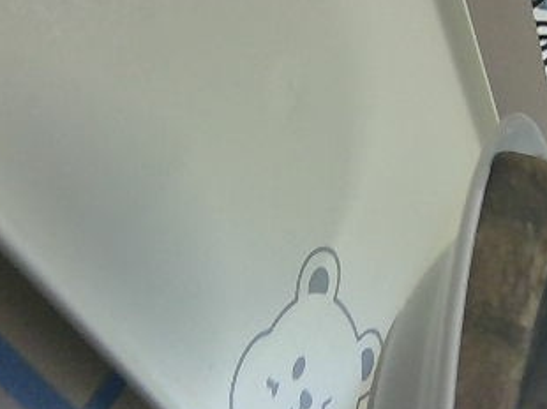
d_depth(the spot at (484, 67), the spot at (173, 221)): 0.201 m
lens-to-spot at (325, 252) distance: 0.378 m
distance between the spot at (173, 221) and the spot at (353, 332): 0.146 m
